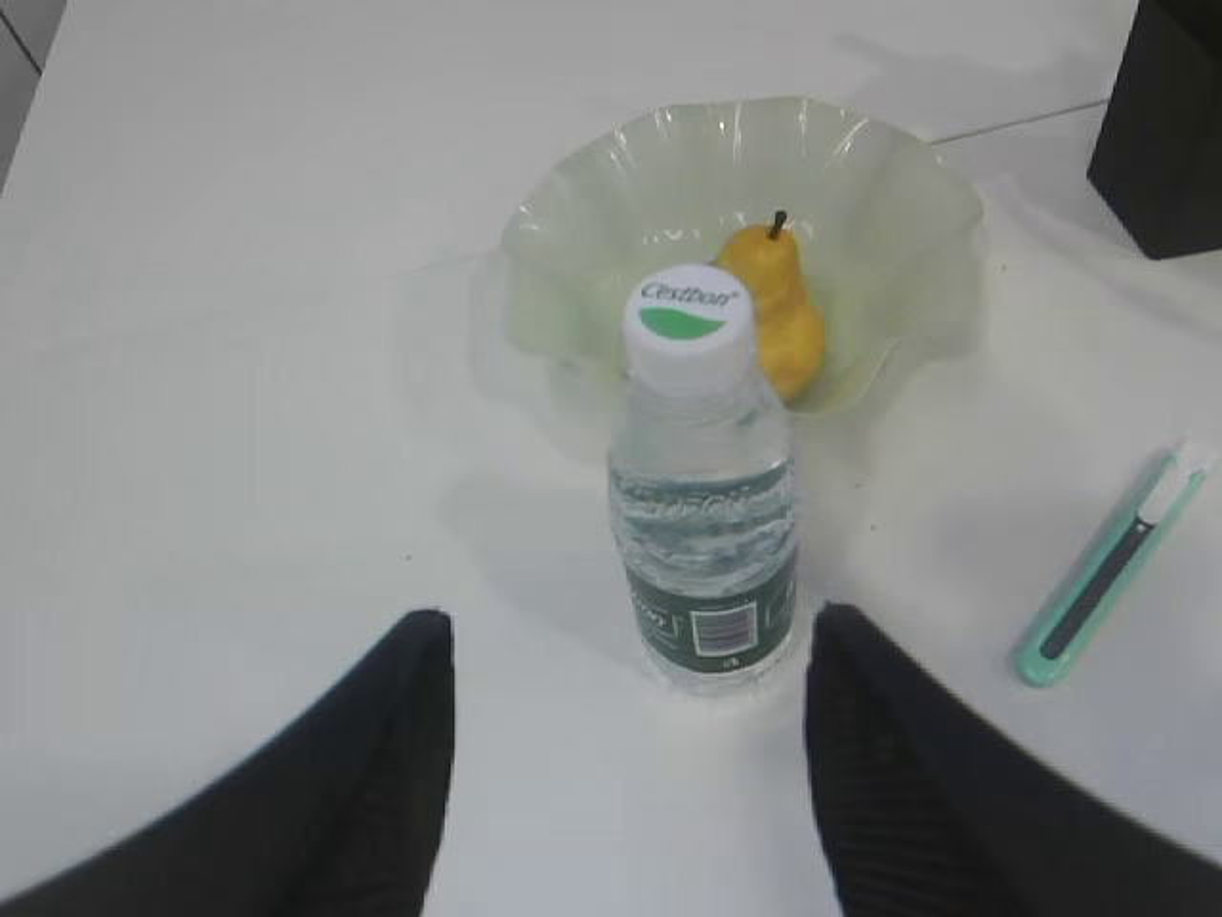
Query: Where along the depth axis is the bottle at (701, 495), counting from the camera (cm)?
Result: About 25.6 cm
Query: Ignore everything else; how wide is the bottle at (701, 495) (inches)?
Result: About 2.1 in
